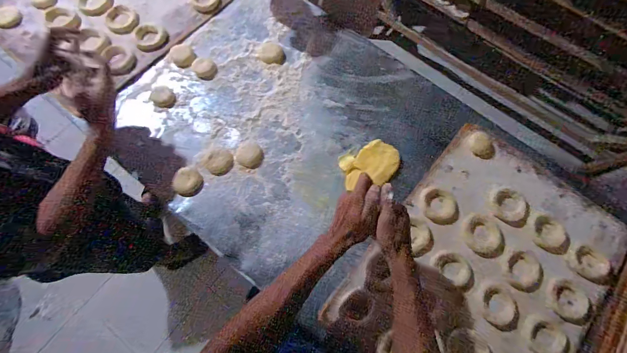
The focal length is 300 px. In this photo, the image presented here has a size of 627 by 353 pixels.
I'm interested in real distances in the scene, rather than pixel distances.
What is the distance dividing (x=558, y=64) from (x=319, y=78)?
1.191 meters

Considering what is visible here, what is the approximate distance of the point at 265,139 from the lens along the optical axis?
0.689m

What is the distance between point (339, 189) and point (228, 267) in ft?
0.904

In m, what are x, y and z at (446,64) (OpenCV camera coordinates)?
(0.760, -0.637, 1.716)

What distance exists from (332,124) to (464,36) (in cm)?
125.0

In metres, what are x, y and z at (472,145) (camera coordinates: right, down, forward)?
(0.362, -0.071, 0.685)

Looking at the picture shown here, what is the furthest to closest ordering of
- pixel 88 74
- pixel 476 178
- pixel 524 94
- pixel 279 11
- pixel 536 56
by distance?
pixel 524 94 > pixel 536 56 > pixel 279 11 > pixel 476 178 > pixel 88 74

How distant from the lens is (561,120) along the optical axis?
1.432 meters

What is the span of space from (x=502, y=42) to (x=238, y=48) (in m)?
1.315

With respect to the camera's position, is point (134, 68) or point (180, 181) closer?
point (180, 181)

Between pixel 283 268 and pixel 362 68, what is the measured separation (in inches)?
20.49

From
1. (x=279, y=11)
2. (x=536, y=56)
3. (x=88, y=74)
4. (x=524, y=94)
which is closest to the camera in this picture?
(x=88, y=74)

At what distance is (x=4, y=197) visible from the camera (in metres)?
0.468

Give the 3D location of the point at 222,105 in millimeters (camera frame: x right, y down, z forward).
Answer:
(-217, -169, 718)

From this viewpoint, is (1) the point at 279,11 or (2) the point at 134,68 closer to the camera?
(2) the point at 134,68

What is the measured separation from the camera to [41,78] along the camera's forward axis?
0.550 m

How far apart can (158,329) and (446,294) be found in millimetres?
648

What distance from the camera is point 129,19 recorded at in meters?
0.763

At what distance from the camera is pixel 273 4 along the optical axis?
0.803 metres

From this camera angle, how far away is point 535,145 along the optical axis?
1535mm

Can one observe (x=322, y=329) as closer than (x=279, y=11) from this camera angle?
Yes

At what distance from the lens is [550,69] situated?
1.330 meters

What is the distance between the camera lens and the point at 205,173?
64.9 cm
